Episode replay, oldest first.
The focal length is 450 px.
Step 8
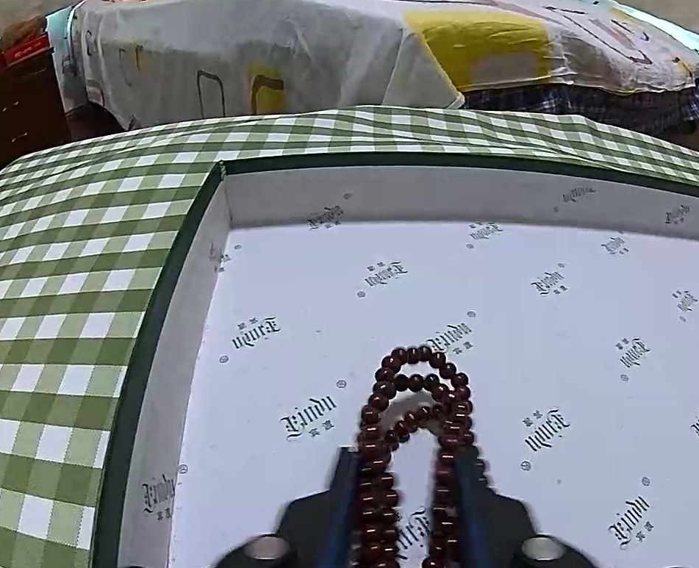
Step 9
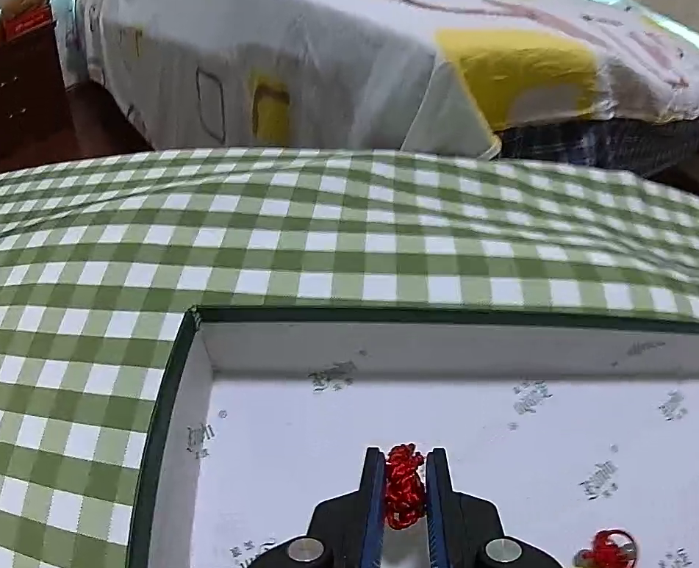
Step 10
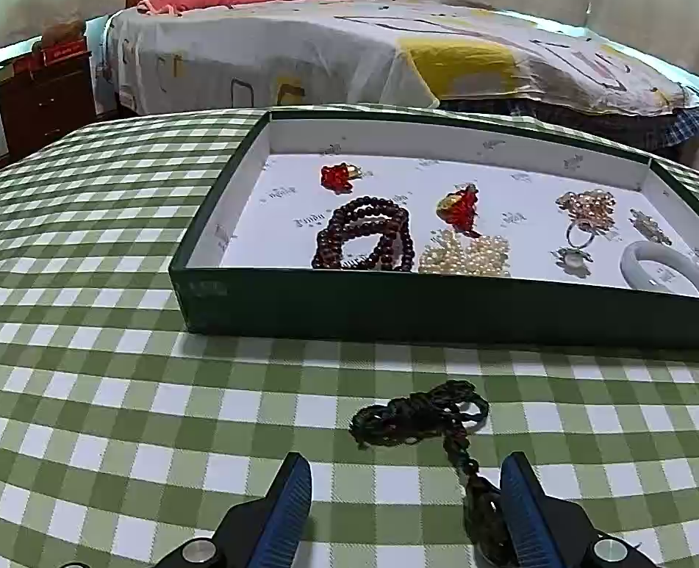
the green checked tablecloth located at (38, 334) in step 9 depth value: 0.180 m.
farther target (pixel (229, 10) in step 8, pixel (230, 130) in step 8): Pixel (229, 10) in step 8.
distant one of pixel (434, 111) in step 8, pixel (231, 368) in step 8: Pixel (434, 111) in step 8.
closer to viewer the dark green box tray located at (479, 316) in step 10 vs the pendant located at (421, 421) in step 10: The pendant.
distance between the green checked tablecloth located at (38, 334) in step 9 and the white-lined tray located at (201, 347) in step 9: 0.103 m.
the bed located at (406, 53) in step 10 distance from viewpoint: 0.495 m.
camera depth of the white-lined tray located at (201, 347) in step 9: 0.152 m.
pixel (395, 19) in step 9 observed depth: 0.331 m.
